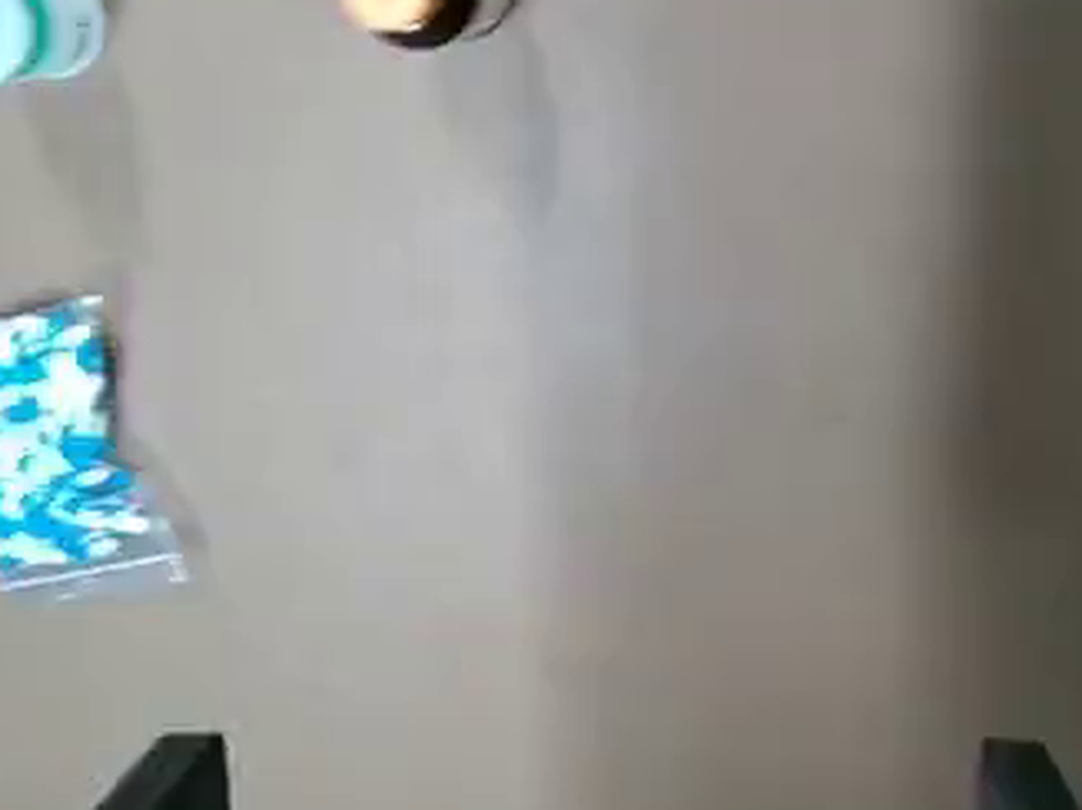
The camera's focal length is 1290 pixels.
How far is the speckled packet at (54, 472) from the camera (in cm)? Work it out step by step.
Real size ≈ 13.5 cm
Endpoints: (4, 315), (94, 597)
Size in the image = √((94 - 4)² + (597 - 315)²) = 296 px
Distance = focal length × real size / size in the image = 1290 × 13.5 / 296 = 58.8 cm
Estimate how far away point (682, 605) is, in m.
0.562
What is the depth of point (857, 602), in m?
0.553
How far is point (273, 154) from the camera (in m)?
0.526
